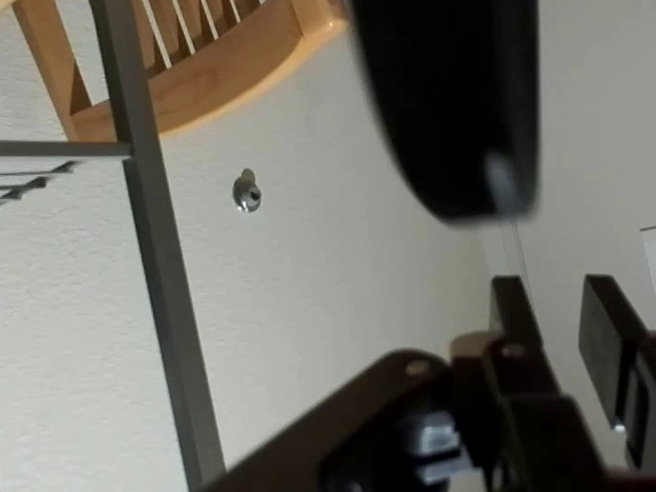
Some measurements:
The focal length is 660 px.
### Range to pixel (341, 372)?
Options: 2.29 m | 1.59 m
1.59 m

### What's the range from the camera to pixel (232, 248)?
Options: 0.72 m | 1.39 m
1.39 m

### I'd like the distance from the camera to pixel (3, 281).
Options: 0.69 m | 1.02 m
1.02 m

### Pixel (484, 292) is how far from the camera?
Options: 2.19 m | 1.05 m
2.19 m

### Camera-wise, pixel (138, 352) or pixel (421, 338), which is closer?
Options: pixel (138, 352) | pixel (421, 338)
pixel (138, 352)

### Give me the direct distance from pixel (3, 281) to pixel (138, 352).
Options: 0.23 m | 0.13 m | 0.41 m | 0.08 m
0.23 m

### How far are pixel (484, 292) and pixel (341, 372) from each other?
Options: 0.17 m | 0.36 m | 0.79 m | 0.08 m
0.79 m

